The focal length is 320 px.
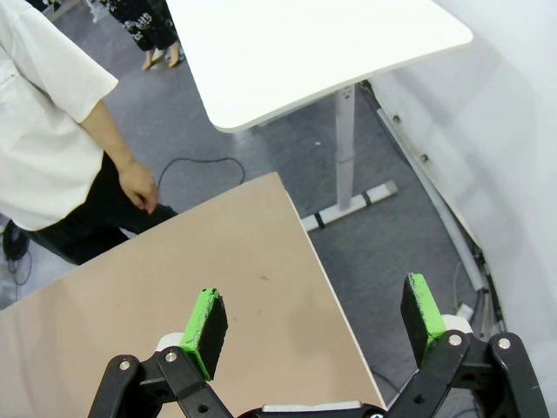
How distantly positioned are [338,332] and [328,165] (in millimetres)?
1257

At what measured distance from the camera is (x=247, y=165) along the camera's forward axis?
63.16 inches

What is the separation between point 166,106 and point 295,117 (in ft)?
2.902

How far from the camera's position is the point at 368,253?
130.3 centimetres

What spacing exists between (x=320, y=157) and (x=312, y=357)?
1.318 m

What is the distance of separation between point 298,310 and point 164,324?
7.26 inches

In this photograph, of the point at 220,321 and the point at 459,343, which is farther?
the point at 220,321

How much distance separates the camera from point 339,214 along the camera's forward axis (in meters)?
1.375

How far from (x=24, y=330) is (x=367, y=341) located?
3.768 ft

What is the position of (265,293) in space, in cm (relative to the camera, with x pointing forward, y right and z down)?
(39.7, -1.7, 10.2)

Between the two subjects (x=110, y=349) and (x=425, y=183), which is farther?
(x=425, y=183)

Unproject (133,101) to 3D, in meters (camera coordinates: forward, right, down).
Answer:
(2.008, -1.057, -0.827)

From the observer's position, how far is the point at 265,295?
39.6 centimetres

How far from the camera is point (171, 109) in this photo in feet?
6.244

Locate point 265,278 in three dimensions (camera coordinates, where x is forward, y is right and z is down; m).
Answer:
(0.407, -0.018, 0.083)

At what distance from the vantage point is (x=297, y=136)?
5.410 ft

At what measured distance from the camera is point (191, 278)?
0.418 meters

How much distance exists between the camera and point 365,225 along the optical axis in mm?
1356

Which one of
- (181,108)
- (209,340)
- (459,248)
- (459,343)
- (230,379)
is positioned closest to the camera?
(459,343)

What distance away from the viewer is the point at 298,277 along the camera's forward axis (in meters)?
0.400

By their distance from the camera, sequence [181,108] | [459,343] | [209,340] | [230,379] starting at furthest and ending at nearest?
[181,108] > [230,379] > [209,340] > [459,343]

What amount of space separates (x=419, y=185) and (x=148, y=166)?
1.476m
